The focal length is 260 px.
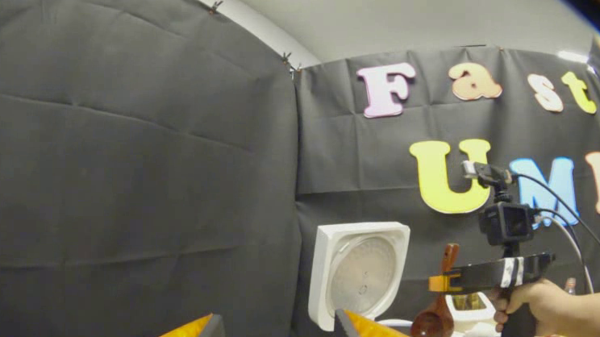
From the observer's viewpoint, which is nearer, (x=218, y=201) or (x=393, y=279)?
(x=393, y=279)

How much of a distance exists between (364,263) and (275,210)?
61.8cm

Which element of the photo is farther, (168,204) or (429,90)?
(429,90)

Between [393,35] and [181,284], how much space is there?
126.30 inches

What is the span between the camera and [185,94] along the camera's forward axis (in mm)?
776

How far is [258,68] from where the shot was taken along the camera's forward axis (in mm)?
1192

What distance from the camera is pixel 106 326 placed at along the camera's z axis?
391 millimetres

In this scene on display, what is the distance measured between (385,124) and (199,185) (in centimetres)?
85.3

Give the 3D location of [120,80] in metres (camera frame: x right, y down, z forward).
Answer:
(-0.482, -0.304, 0.555)

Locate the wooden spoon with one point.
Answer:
(438, 313)

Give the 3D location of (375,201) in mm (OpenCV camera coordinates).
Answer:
(319, 148, 1043)

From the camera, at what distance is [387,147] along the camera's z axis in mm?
1099

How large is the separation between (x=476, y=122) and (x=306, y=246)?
1.011 m

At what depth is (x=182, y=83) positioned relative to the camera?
30.26 inches

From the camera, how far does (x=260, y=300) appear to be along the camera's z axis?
0.890 m

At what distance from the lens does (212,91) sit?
2.938 feet

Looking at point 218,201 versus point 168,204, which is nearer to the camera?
point 168,204

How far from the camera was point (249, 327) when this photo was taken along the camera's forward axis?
2.630 feet
